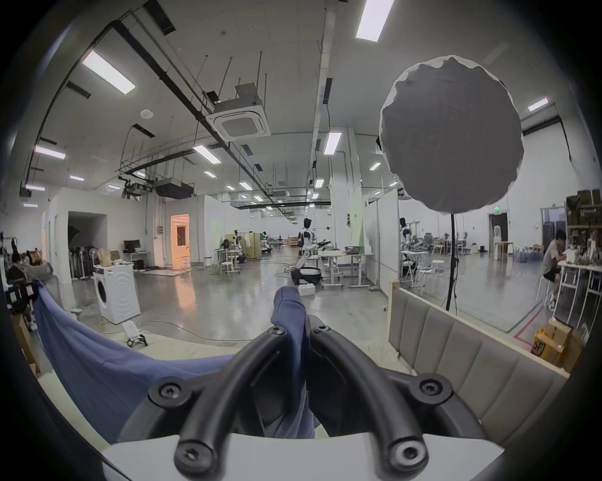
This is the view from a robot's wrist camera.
Question: Judging from the image, how far is the point at (396, 232) from the point at (254, 305)? In metres, please. Tell me briefly.
Answer: Roughly 2.64 m.

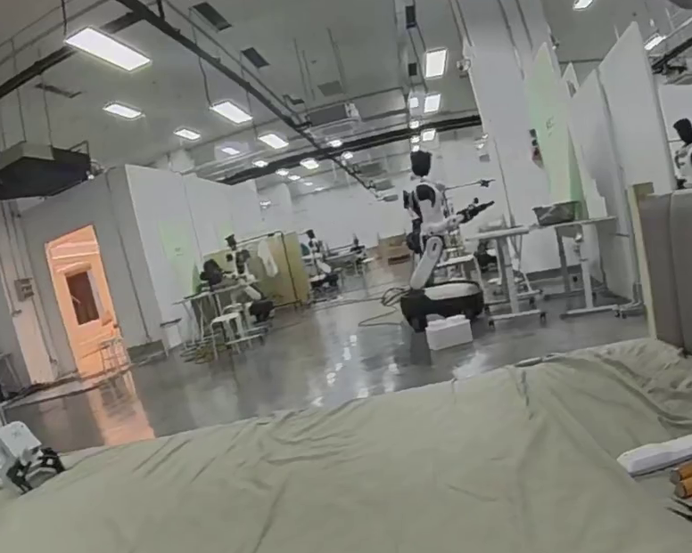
Question: Judging from the image, how far is the point at (66, 385) from the point at (199, 389)? In metres, please. Tell me briefly.
Answer: Roughly 3.61 m.

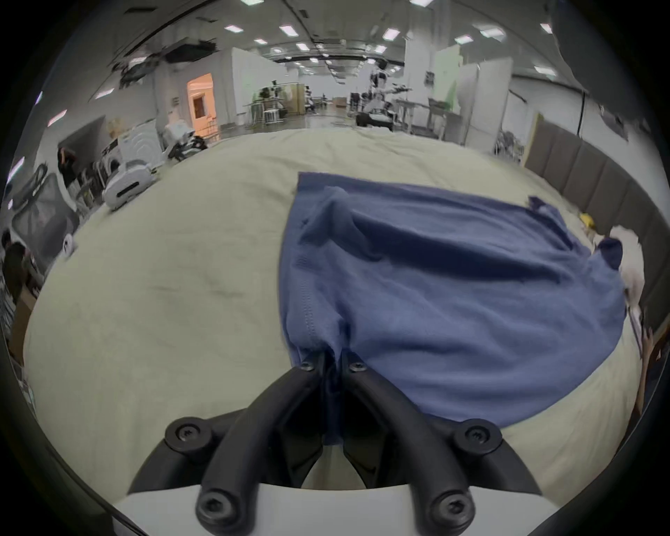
Question: Judging from the image, how far is the point at (362, 365) from the point at (186, 323)? In metres, please. Tell me briefly.
Answer: Roughly 0.13 m.

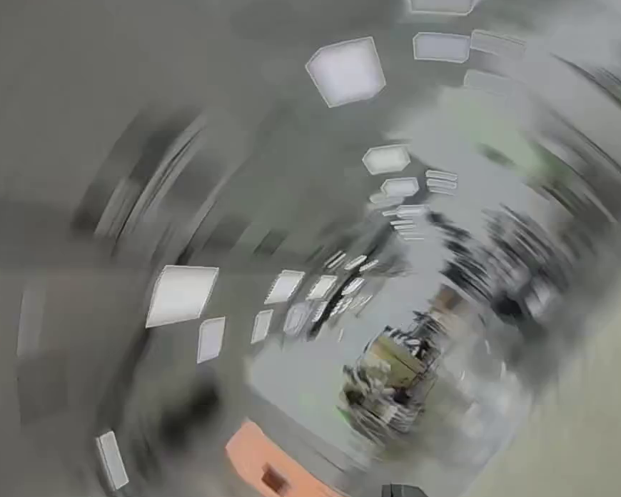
Question: Judging from the image, how far is the point at (581, 482) from the point at (558, 408)? In metres, please. Tell me briefly.
Answer: Roughly 0.38 m.

